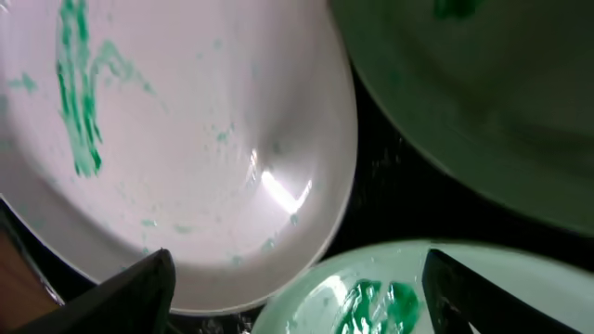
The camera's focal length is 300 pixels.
Estimate the distance that separates the spot at column 397, row 297 and the spot at column 363, row 310. [cm] Tell me briefly.
Close to 1.7 centimeters.
Estimate the camera's range to the spot at column 273, row 61. [cm] Tell me briefly.
11.1 centimeters.
Quick one: depth of the spot at column 259, row 56 in cm? Tell me briefly.
About 11.2 centimeters from the camera.
How far is the spot at column 190, row 180 located from the spot at column 391, row 70 in cm? Tell me briefly.
I'd say 9.9 centimeters.
